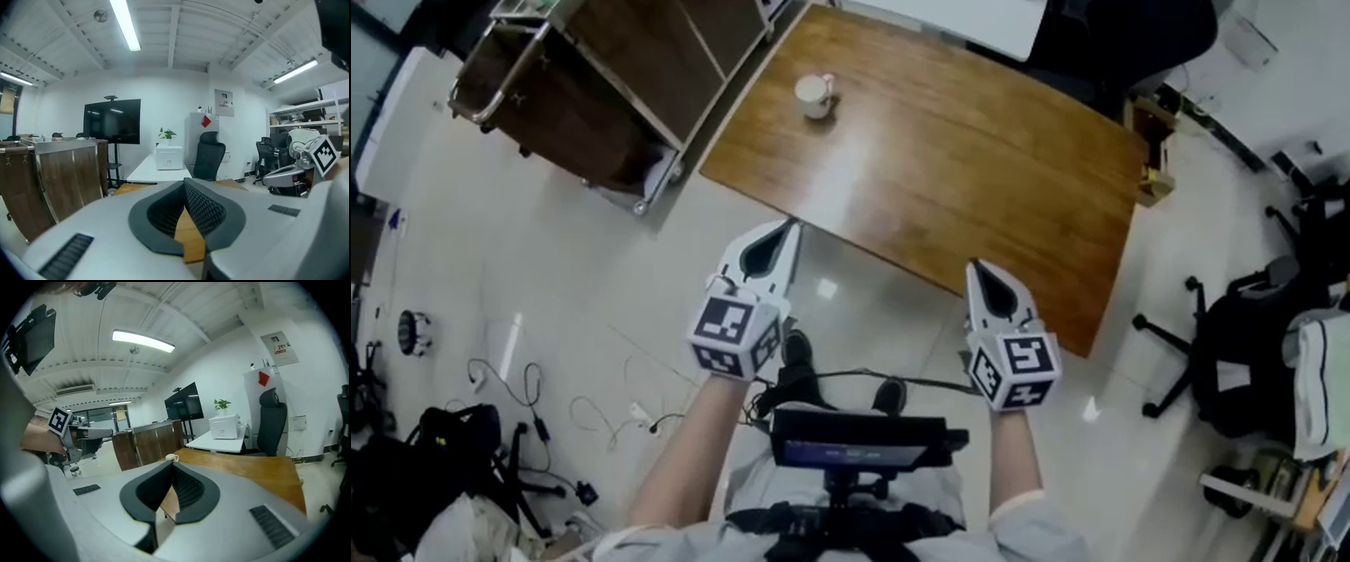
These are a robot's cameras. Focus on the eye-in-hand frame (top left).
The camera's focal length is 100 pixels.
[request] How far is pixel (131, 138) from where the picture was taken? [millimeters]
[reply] Estimated at 1444 millimeters.
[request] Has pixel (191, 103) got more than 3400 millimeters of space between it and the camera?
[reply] no
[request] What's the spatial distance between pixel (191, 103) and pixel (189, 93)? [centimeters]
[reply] Estimated: 23.1 centimeters.
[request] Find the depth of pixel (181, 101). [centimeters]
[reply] Maybe 197.5 centimeters.
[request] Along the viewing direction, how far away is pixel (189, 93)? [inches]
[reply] Maybe 77.7 inches.
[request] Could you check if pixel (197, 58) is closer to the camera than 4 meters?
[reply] yes
